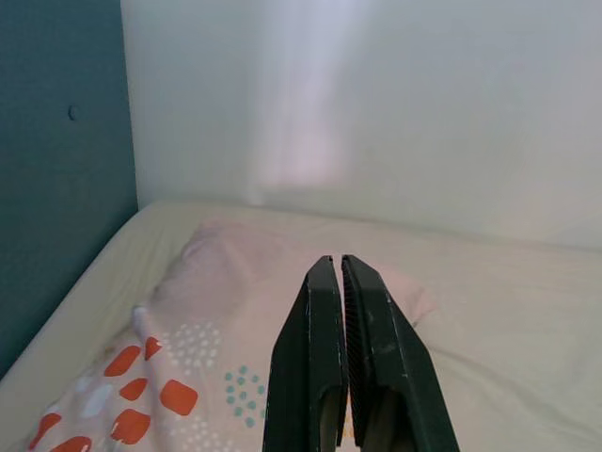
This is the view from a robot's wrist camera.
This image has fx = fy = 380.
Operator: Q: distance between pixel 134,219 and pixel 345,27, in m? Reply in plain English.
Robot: I'd say 0.610 m.
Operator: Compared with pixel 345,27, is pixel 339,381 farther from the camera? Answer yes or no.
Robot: no
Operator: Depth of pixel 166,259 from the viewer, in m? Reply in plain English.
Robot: It's 0.739 m away.
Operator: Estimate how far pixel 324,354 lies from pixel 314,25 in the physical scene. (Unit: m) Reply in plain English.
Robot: They're about 0.833 m apart.
